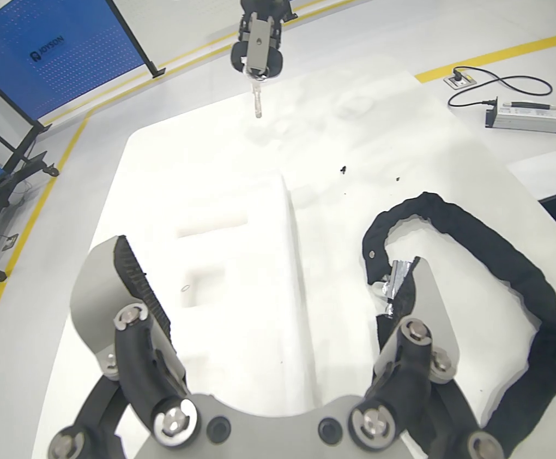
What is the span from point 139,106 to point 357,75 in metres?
2.505

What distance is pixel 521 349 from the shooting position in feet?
0.639

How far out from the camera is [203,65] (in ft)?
8.337

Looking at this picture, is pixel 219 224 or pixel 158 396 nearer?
pixel 158 396

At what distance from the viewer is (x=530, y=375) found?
17.4 centimetres

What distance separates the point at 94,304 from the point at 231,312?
173 millimetres

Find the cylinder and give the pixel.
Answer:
[396,276]

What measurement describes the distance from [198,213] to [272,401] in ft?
0.794

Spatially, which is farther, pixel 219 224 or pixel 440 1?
pixel 440 1

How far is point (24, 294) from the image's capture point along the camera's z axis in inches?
52.61

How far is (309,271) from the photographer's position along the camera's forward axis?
29.1cm

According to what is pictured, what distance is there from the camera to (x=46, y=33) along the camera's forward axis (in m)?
2.279

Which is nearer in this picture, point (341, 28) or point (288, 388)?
point (288, 388)

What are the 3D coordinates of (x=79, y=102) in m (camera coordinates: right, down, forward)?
(-2.196, -1.403, 2.840)

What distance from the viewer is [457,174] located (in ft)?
1.059

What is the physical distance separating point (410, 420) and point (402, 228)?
0.262 metres

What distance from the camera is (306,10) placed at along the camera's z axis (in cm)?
256.6

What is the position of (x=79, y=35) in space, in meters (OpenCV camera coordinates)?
(-1.851, -1.811, 2.361)
